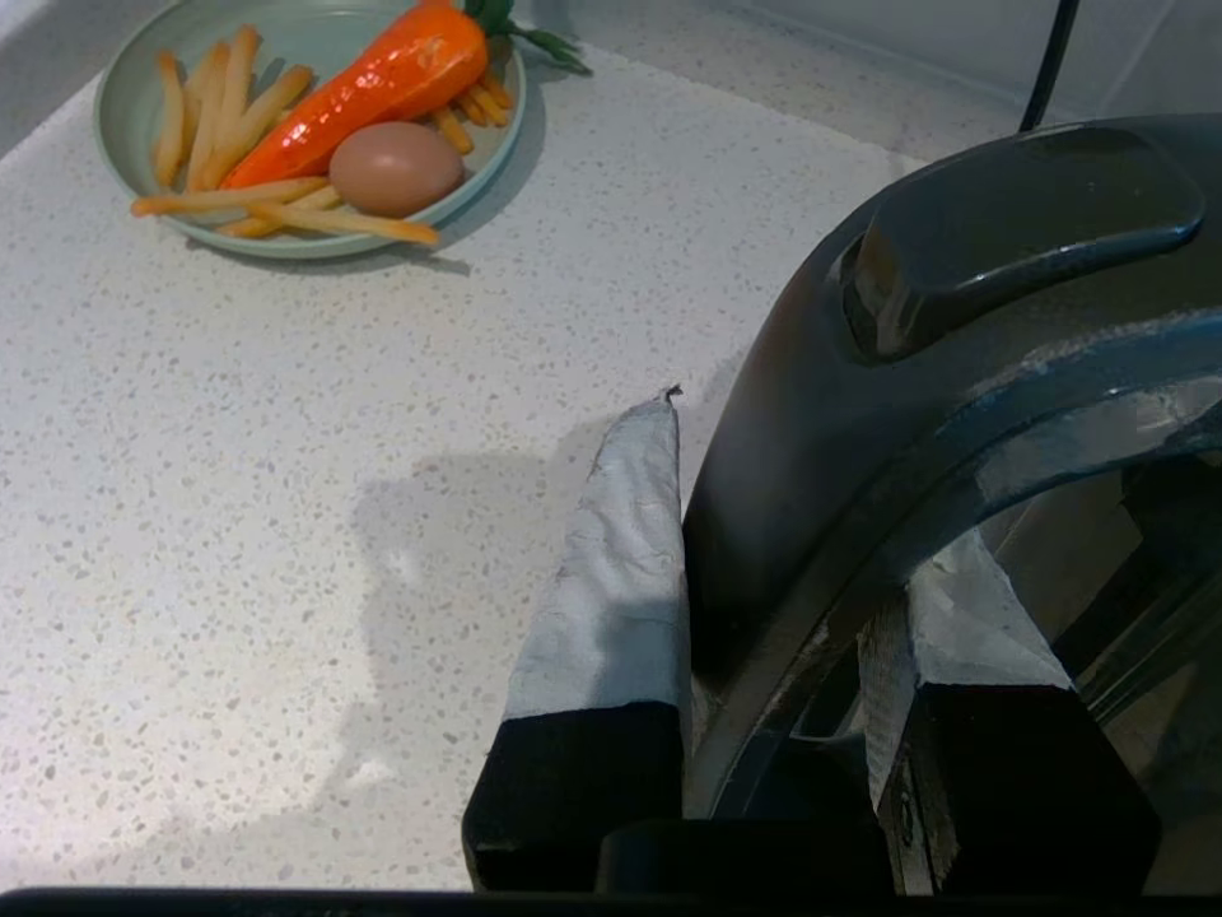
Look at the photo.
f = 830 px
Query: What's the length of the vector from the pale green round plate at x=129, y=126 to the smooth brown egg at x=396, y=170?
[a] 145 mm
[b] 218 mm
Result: a
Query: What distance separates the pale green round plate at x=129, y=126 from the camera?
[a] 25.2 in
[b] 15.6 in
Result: b
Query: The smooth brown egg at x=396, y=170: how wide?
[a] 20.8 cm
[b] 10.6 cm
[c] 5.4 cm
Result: c
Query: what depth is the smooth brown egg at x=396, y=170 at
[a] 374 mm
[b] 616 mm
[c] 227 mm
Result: a
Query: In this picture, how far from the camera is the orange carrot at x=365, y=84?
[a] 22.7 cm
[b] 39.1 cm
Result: b
